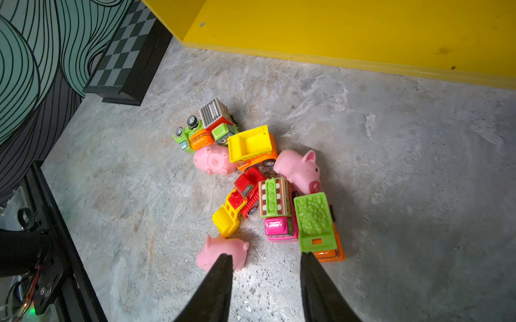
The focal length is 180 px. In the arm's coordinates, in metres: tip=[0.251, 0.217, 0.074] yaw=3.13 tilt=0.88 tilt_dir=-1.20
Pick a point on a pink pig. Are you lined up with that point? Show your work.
Pink pig: pixel (298, 168)
Where the gripper would land if lowered vertically: (296, 248)
Gap right in the picture: about 0.012 m
Gap up in the picture: about 0.058 m
Picture right, in the arm's axes = (cos(yaw), sin(yaw)) = (cos(3.13), sin(3.13)) = (-1.000, 0.012)
Picture up, in the arm's axes = (-sin(yaw), cos(yaw)) = (-0.012, -1.000)
Move = gap right * picture right + gap up * picture up = 0.012 * (-1.000, 0.012) + 0.058 * (-0.012, -1.000) = (-0.013, -0.058) m
Target = tip + move = (0.251, 0.217) + (-0.013, -0.058) = (0.238, 0.159) m
Length of the move = sqrt((-0.013)^2 + (-0.058)^2) = 0.059 m
Lined up (within 0.02 m)? 0.059 >= 0.02, so no
